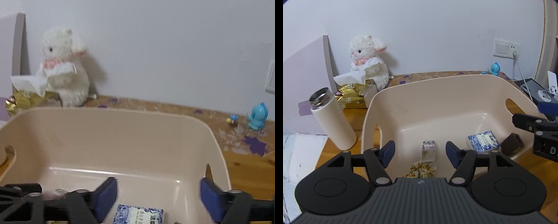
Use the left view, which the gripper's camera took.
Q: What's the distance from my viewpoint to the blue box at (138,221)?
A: 244mm.
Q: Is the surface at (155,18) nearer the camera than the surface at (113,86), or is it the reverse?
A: The surface at (155,18).
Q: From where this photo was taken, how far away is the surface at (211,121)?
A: 522mm.
